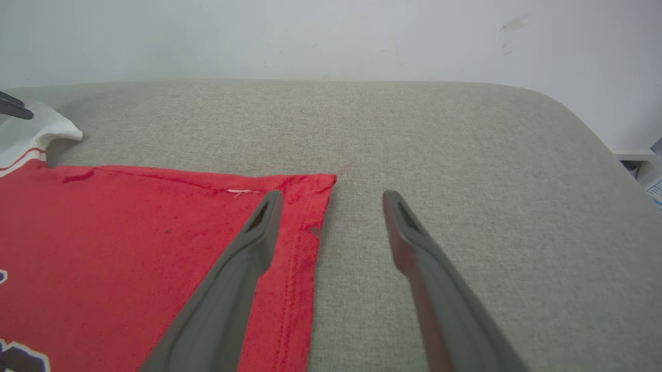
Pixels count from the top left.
Query: Point [66, 323]: more than 66 mm from the lens or not? Write 1 for yes and 0 for no.
Result: 1
Query: i need the depth for point [371, 30]
Result: 471 mm
Query: camera to point [363, 165] longer than camera to point [363, 316]? Write 1 for yes and 0 for no.
Result: 1
Query: distance camera point [517, 341]
Result: 143 mm
Query: From this vantage point, how far off is point [439, 171]?
Result: 224 mm
Query: the depth at point [354, 68]?
Result: 526 mm
Query: What's the spatial distance between point [363, 316] and point [439, 171]?
Result: 140 mm
Query: Distance from point [66, 323] to point [517, 341]?
Result: 278 mm
